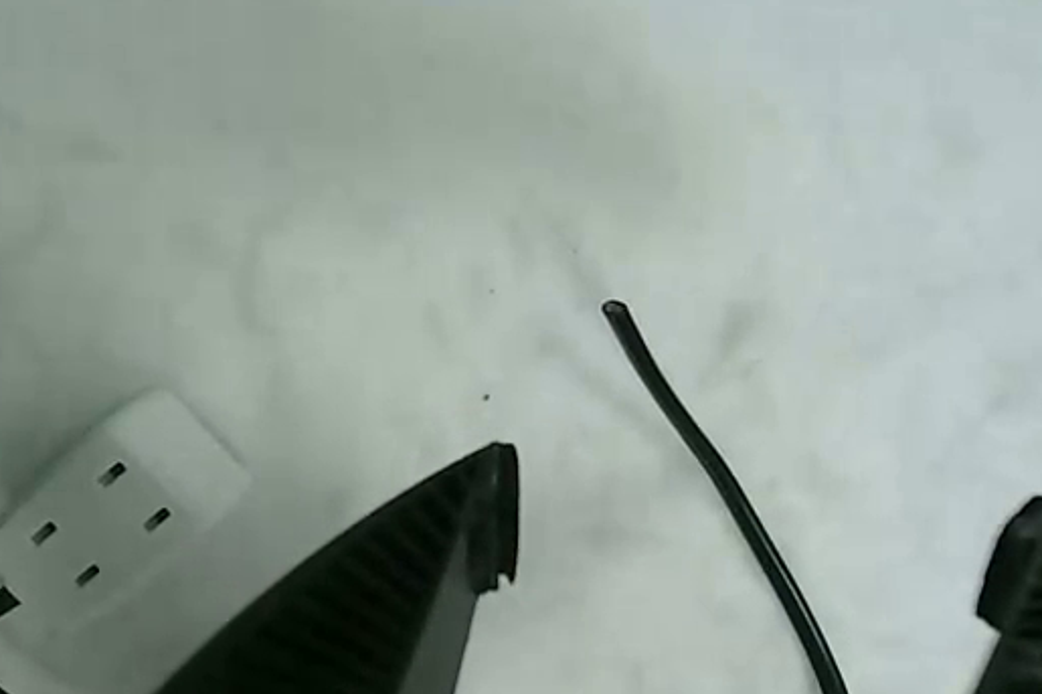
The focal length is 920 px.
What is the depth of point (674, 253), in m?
0.189
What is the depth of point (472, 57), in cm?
18.1
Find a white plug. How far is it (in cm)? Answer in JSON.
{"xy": [150, 482], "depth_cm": 21.2}
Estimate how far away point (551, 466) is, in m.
0.205
